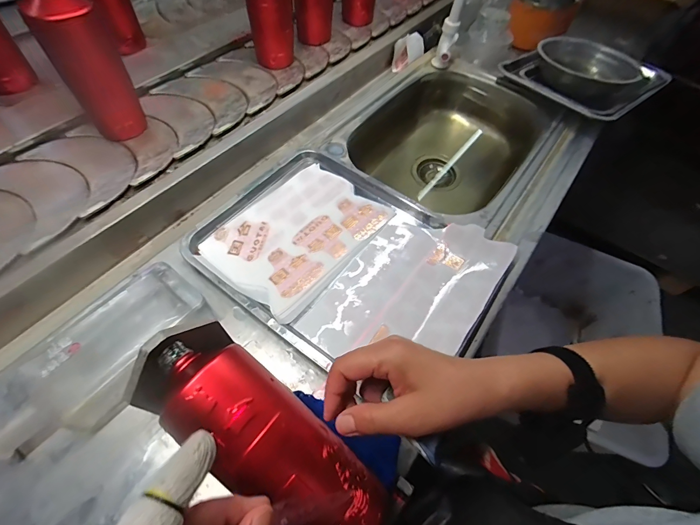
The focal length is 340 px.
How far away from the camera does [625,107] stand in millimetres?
690

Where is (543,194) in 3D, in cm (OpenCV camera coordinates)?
(33.1, -11.6, 58.5)

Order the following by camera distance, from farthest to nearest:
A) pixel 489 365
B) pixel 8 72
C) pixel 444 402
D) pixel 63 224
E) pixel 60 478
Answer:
pixel 8 72
pixel 63 224
pixel 60 478
pixel 489 365
pixel 444 402

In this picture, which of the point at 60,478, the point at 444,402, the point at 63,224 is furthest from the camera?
the point at 63,224

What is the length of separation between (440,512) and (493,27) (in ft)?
2.960

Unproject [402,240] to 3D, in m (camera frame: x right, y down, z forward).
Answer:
(0.077, -0.032, 0.507)

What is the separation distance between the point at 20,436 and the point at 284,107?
56.4 cm

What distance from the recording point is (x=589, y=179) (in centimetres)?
132.0

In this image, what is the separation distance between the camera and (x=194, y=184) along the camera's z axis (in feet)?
1.768

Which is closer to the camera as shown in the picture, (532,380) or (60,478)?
(532,380)

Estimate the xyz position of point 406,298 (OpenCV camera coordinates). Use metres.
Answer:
(0.076, 0.048, 0.457)

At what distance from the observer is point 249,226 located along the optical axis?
507mm

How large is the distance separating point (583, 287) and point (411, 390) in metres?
1.139

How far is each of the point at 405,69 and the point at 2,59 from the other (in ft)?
2.451

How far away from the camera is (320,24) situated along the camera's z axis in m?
0.724

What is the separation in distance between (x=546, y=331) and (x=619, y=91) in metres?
0.750

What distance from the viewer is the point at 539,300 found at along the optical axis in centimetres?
125.2

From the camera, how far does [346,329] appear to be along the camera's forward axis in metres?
0.431

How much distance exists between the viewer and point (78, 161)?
52.7 cm

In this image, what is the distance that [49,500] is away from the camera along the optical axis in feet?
1.078

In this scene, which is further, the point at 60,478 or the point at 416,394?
the point at 60,478

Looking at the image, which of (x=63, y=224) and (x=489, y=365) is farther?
(x=63, y=224)

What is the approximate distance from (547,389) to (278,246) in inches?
14.28
